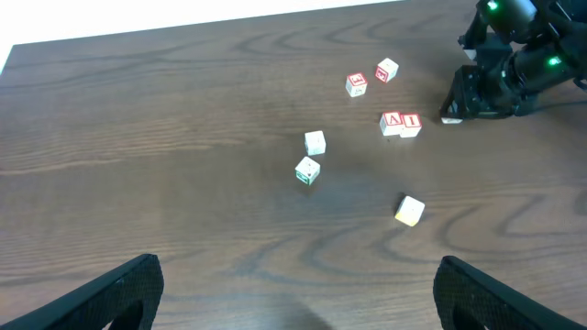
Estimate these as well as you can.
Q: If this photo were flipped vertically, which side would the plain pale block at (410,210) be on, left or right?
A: right
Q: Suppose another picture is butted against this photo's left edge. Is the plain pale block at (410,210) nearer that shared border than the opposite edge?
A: no
